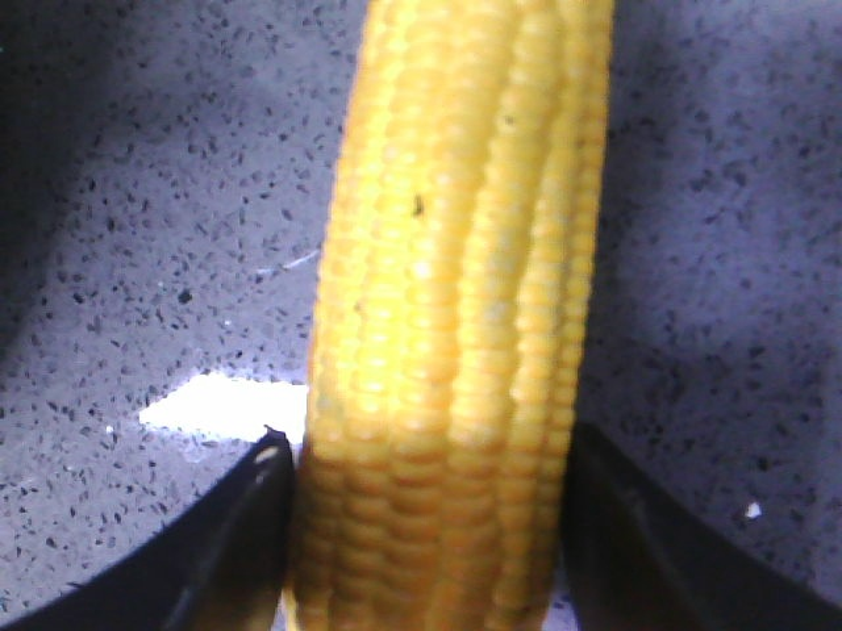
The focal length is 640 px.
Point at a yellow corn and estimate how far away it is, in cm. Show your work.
Position in the image: (454, 283)
Edge pixels: (317, 300), (583, 329)
Size in pixels = √((583 - 317)² + (329 - 300)²) = 268 px
True size ≈ 4.2 cm
Distance from the camera = focal length × true size / size in pixels = 640 × 4.2 / 268 = 10.0 cm
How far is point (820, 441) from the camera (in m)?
0.130
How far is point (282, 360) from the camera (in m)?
0.150
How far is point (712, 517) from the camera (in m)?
0.133
